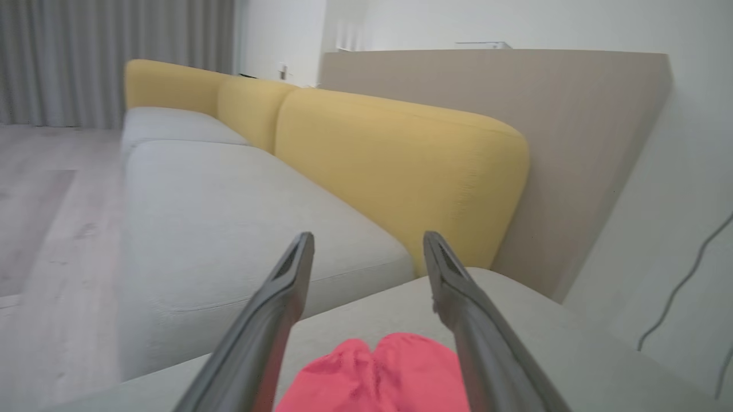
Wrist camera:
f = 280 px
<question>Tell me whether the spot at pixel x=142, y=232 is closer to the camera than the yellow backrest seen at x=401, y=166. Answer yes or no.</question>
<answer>yes</answer>
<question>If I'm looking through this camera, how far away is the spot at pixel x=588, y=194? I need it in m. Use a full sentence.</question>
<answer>The z-distance from the camera to the spot at pixel x=588, y=194 is 0.70 m.</answer>
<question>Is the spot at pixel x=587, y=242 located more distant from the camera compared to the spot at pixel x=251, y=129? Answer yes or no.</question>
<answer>no</answer>
